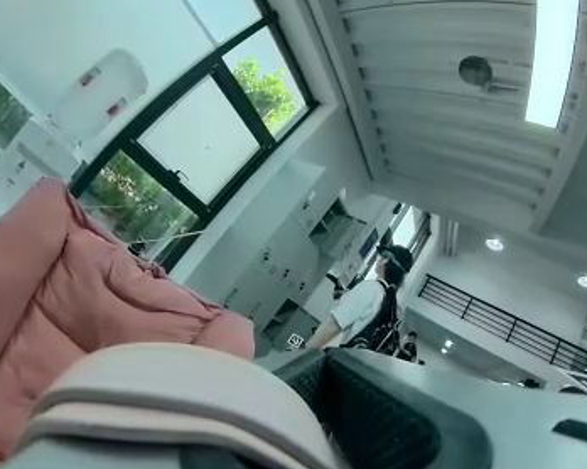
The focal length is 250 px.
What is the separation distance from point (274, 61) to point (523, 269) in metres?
5.053

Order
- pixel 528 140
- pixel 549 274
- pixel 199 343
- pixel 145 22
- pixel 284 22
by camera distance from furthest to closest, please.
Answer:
pixel 549 274 > pixel 284 22 > pixel 528 140 > pixel 145 22 > pixel 199 343

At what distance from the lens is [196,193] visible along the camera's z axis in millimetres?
2078

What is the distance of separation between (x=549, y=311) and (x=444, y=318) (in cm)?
190.4

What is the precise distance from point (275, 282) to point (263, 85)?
169.3 centimetres

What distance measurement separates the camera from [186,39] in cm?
149.1

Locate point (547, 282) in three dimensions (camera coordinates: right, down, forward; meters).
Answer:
(4.392, 0.898, 3.211)

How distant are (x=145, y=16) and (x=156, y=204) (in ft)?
4.477

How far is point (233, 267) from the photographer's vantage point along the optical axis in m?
1.804

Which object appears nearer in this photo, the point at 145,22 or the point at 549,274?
the point at 145,22

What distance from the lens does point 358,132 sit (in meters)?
2.600

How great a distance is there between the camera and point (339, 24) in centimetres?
175.8

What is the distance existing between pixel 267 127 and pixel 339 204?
98.5cm

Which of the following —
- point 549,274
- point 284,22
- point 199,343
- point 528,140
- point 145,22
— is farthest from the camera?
point 549,274

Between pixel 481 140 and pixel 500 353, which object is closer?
pixel 481 140

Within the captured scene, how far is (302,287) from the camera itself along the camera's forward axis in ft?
7.467

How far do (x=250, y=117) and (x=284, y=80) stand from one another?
0.525 metres

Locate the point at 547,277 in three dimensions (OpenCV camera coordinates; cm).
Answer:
(441.5, 81.1, 323.4)

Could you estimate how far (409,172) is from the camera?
9.646ft

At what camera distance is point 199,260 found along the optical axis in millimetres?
2001

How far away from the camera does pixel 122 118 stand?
1.455m

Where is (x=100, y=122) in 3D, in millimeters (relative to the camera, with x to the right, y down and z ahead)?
(-924, -516, 1016)

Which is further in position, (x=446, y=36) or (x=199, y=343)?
(x=446, y=36)
